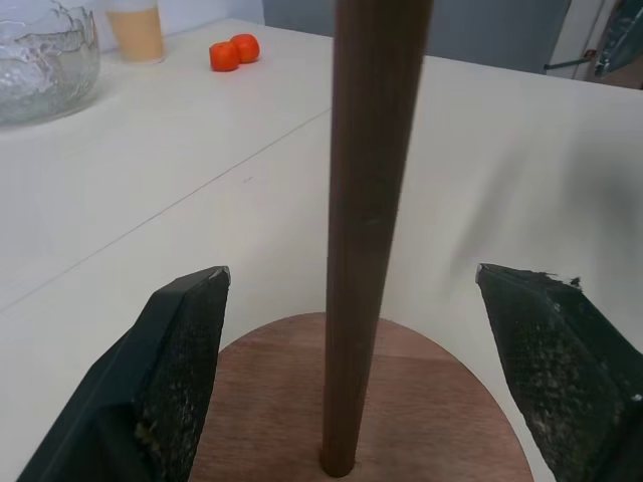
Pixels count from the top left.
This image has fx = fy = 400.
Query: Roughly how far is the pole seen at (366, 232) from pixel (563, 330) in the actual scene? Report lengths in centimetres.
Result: approx. 3.8 cm
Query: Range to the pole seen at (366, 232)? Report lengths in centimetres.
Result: approx. 6.6 cm
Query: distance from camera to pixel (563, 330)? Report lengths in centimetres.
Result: approx. 6.7 cm
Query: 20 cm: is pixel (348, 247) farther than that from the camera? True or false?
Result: false
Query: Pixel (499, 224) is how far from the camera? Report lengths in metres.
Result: approx. 0.255 m
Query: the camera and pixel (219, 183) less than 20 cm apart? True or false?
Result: false
